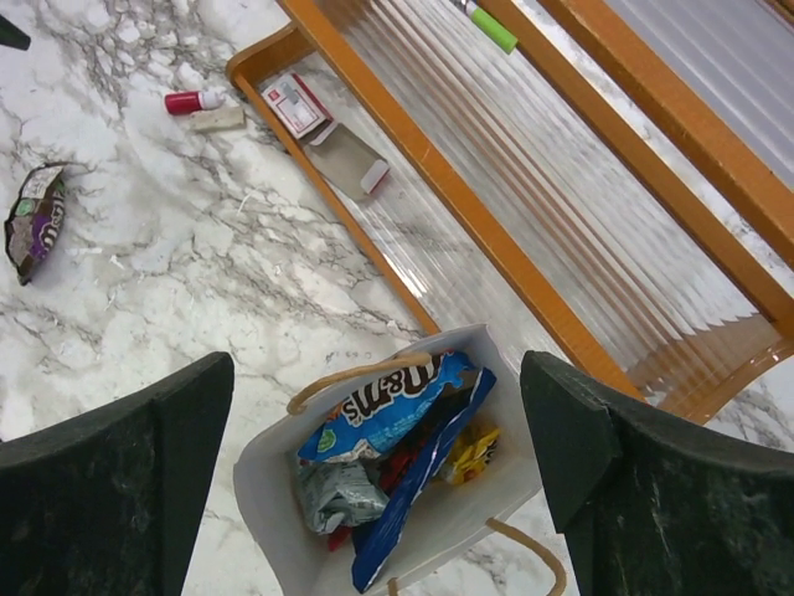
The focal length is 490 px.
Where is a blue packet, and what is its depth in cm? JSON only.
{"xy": [381, 410], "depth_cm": 30.3}
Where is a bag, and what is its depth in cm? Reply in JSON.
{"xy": [450, 518], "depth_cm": 29.1}
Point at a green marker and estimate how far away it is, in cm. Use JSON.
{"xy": [489, 25], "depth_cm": 35.4}
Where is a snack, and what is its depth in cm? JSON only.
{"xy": [34, 220], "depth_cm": 43.9}
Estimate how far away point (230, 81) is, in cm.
49.5
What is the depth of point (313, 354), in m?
0.454
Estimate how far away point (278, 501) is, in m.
0.290
